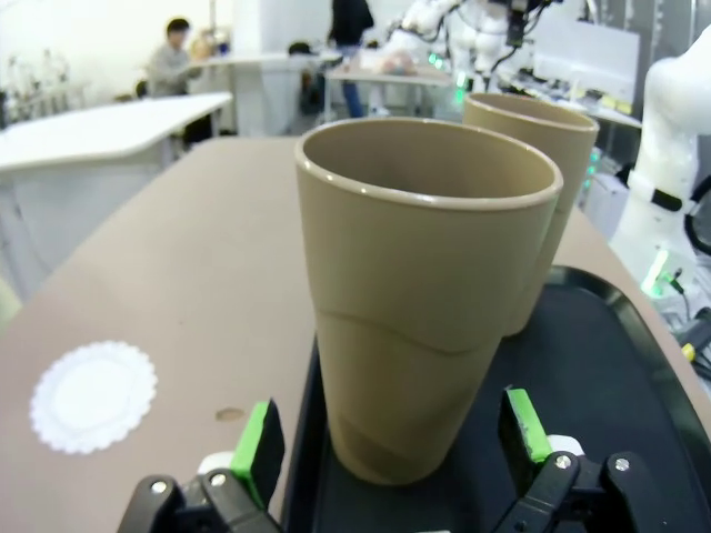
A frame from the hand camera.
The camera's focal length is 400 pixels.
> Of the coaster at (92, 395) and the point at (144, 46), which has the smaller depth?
The coaster at (92, 395)
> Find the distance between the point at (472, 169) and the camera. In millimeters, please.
Around 159 mm
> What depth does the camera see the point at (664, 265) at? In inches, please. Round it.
Around 21 in
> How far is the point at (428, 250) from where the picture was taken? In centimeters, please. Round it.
Around 10 cm
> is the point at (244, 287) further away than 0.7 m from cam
No
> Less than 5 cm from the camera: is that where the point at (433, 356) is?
No
